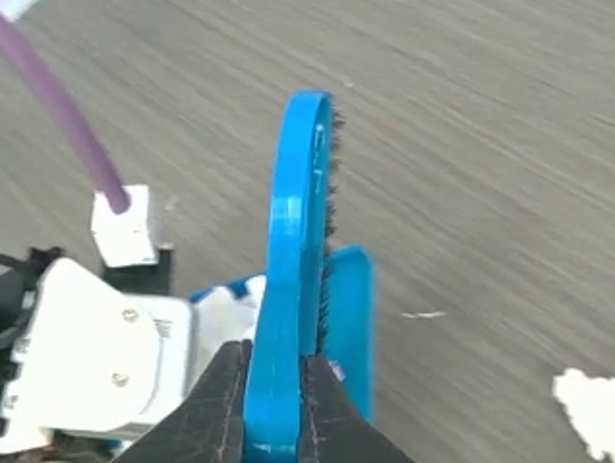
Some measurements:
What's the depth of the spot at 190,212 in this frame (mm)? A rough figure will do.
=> 504 millimetres
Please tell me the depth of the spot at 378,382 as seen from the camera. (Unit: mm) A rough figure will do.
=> 424 millimetres
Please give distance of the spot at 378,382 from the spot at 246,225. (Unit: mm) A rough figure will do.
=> 135 millimetres
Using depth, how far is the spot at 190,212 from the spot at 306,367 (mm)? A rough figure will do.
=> 384 millimetres
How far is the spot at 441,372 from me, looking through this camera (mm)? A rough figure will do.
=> 419 millimetres
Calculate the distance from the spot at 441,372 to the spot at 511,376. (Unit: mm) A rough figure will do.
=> 37 millimetres
